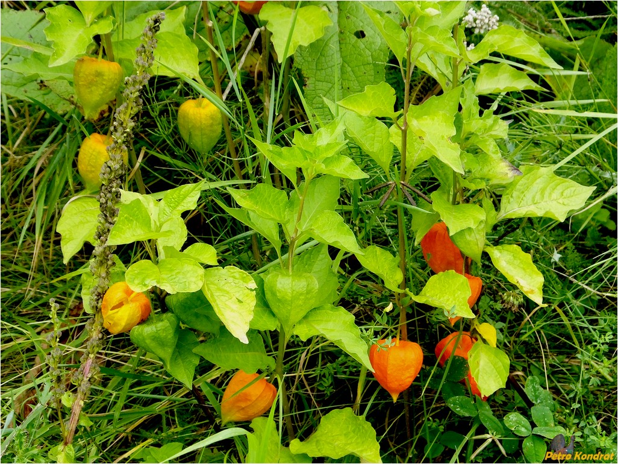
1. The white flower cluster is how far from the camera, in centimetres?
Roughly 102.5cm.
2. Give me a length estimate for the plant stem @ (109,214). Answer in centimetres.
Roughly 33.7cm.
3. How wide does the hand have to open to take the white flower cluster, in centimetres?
Roughly 3.2cm.
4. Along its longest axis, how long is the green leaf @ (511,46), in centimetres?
Roughly 7.0cm.
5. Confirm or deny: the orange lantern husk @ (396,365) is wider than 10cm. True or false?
False.
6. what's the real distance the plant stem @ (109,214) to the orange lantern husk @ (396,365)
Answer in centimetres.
Roughly 25.4cm.
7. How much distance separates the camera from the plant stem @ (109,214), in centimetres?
Roughly 69.8cm.
